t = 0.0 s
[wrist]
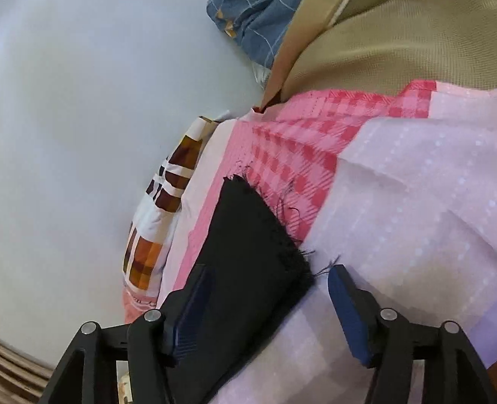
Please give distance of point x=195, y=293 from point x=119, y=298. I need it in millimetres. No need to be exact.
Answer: 949mm.
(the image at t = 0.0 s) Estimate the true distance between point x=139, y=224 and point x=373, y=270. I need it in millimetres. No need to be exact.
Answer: 678mm.
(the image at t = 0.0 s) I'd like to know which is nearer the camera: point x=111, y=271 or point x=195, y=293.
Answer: Point x=195, y=293.
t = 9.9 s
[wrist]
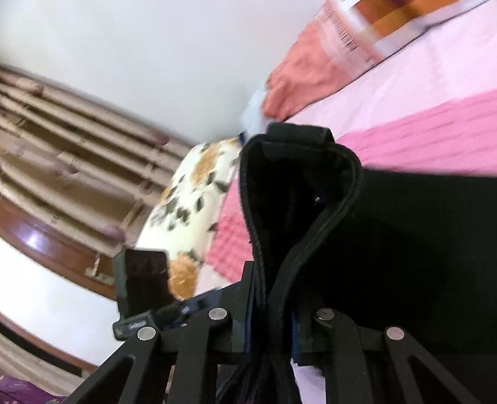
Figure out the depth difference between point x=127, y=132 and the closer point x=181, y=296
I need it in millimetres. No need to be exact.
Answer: 354mm.
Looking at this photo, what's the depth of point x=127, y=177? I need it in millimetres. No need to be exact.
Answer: 1088mm.
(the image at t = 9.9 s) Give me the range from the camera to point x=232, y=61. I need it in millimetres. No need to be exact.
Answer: 637mm.
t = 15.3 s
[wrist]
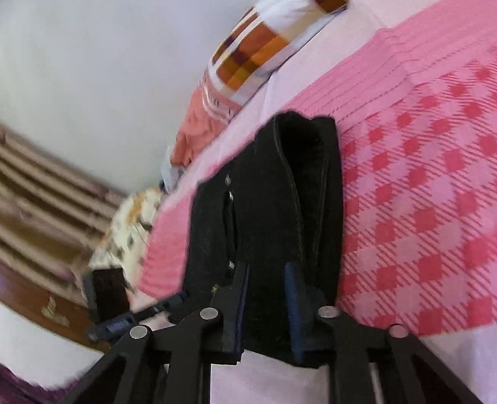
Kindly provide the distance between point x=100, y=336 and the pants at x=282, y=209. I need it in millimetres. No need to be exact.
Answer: 265mm.
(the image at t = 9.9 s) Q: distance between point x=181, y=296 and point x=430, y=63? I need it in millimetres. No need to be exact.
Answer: 894mm.
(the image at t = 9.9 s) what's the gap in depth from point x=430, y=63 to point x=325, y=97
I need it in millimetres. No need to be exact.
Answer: 243mm.
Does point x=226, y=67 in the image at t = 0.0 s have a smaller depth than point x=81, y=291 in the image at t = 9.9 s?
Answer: Yes.
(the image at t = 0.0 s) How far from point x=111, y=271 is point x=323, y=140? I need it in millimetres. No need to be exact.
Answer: 893mm.
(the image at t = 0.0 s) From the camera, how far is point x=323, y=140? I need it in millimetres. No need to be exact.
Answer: 149mm.
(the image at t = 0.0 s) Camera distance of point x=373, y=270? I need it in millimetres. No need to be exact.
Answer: 94mm.
